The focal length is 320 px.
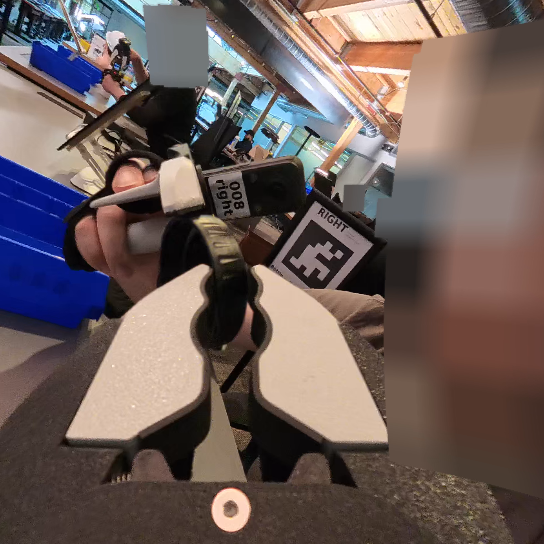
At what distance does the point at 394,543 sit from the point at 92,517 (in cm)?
4.5

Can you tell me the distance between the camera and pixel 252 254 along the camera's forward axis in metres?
3.54

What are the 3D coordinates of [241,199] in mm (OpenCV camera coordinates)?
(-30, -61, 274)

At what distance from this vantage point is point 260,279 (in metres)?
0.12

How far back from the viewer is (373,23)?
16.166 feet

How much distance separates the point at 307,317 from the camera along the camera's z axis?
9.9cm

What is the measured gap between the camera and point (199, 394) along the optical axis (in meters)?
0.07

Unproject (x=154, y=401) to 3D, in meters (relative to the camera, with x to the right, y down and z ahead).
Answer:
(-0.027, 0.029, 0.066)

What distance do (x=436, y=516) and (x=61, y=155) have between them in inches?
46.56

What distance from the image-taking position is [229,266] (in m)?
0.12

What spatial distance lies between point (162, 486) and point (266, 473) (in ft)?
1.66

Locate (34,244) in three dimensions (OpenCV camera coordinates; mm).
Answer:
(-381, -42, 459)

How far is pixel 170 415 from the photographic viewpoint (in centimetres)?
6.3

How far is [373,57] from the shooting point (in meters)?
5.29

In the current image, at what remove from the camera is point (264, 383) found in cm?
7.4
